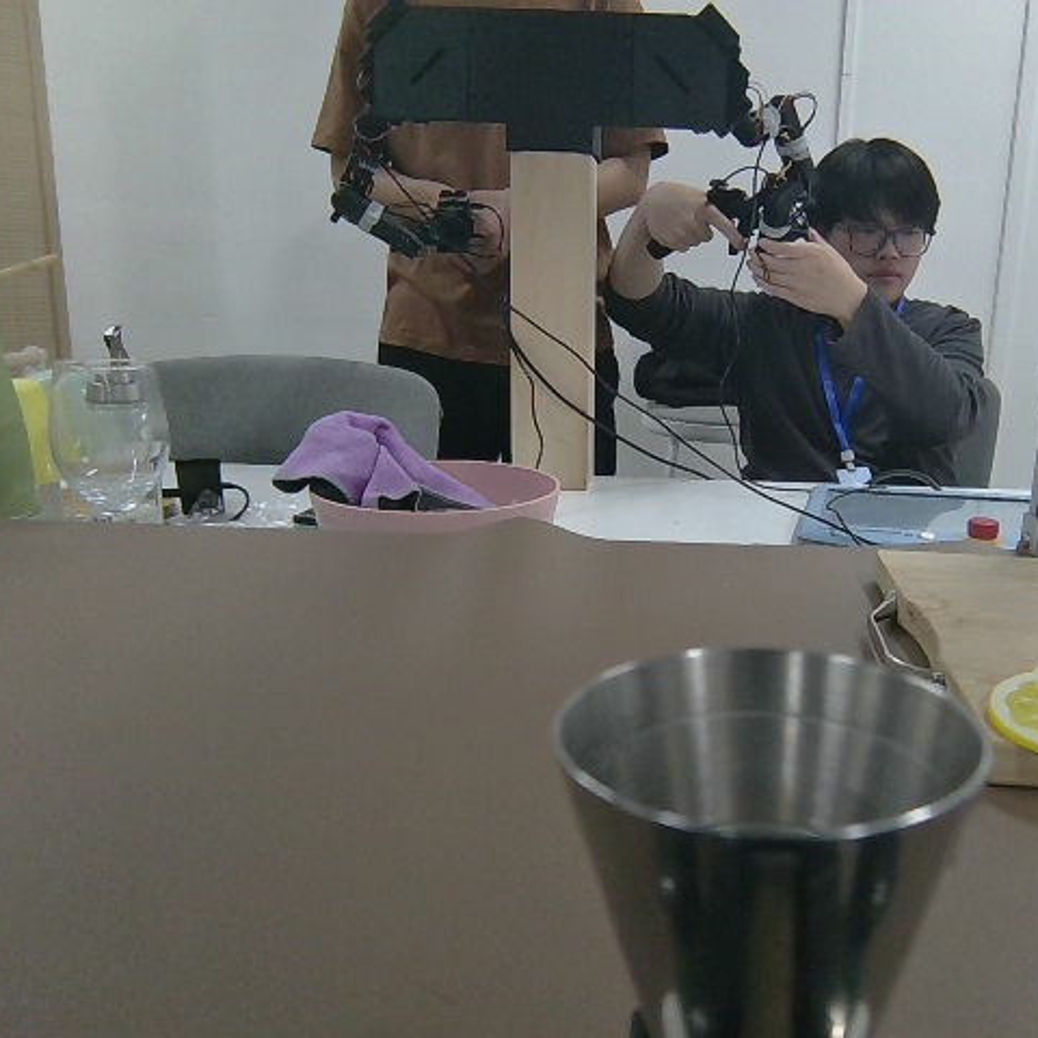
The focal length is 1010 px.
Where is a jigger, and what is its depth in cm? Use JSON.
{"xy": [770, 799], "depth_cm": 14.7}
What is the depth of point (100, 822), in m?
0.313
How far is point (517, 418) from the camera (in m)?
1.215
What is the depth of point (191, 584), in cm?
53.2
